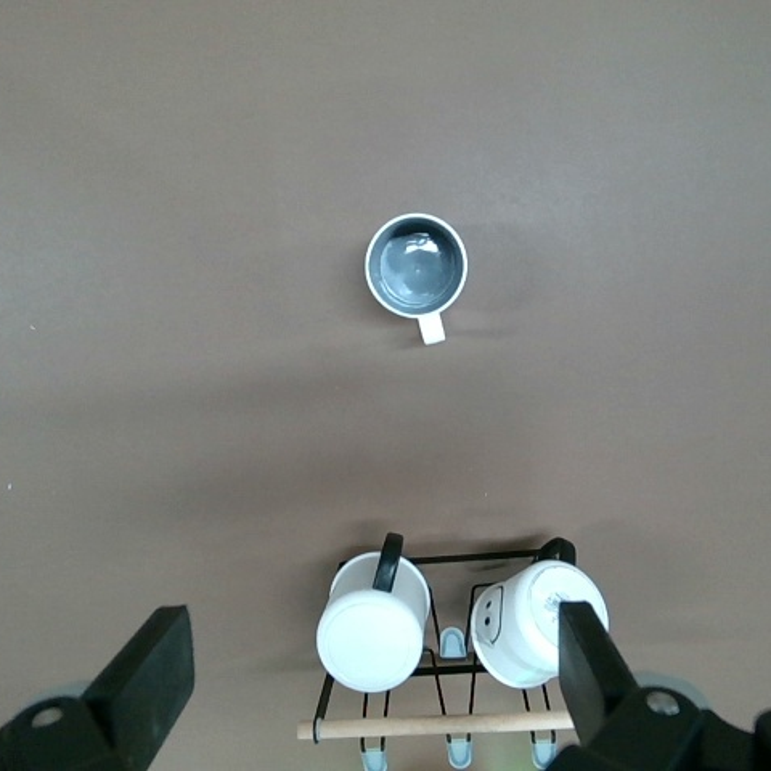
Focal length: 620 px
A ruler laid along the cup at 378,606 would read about 0.13 m.
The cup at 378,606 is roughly 0.08 m across.
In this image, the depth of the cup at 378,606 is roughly 0.50 m.
